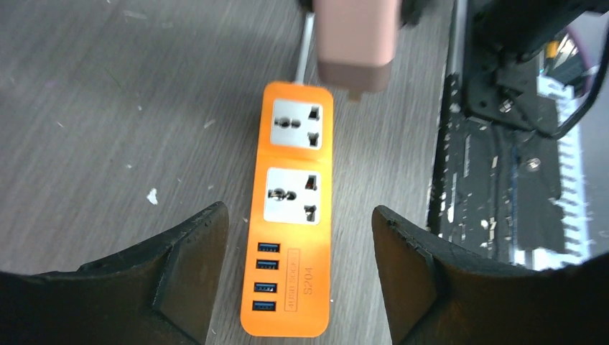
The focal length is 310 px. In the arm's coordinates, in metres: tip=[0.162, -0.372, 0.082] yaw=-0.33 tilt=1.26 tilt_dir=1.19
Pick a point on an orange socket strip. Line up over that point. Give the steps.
Orange socket strip: pixel (286, 279)
Going straight down, the gripper lands at: (290, 227)
Error right in the image ≈ -0.002 m
Error up in the image ≈ -0.029 m
Image right, in the arm's axes = (cos(yaw), sin(yaw)) = (cos(-0.33), sin(-0.33)) = (0.946, -0.324)
Image up, in the arm's axes = (-sin(yaw), cos(yaw)) = (0.324, 0.946)
Move = error right × image right + error up × image up = -0.002 × (0.946, -0.324) + (-0.029) × (0.324, 0.946) = (-0.011, -0.027) m
New position = tip + move = (0.162, -0.372) + (-0.011, -0.027) = (0.151, -0.399) m
Length of the move = √((-0.011)² + (-0.027)²) = 0.029 m
Already lined up (within 0.02 m)? 0.029 ≥ 0.02, so no
